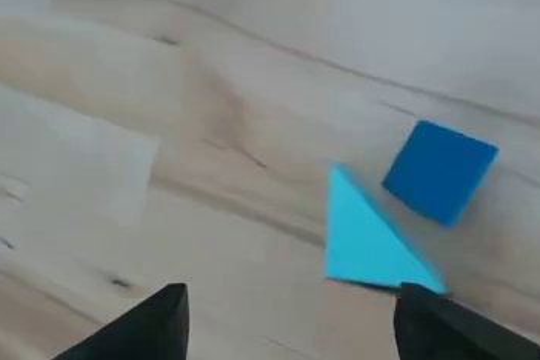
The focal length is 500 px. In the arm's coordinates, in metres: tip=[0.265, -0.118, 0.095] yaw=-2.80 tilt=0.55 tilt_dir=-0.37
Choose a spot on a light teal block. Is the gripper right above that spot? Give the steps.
Light teal block: pixel (370, 256)
Going straight down, the gripper lands at: (367, 270)
Offset right in the picture ≈ 0.001 m
Offset up in the picture ≈ 0.005 m
Picture right, in the arm's axes = (cos(yaw), sin(yaw)) = (cos(-2.80), sin(-2.80)) = (-0.942, -0.335)
Picture up, in the arm's axes = (-sin(yaw), cos(yaw)) = (0.335, -0.942)
Move = offset right × picture right + offset up × picture up = 0.001 × (-0.942, -0.335) + 0.005 × (0.335, -0.942) = (0.001, -0.005) m
Target = tip + move = (0.265, -0.118) + (0.001, -0.005) = (0.266, -0.123) m
Distance to move = √(0.001² + (-0.005)²) = 0.005 m
Lined up (within 0.02 m)? 0.005 < 0.02, so yes
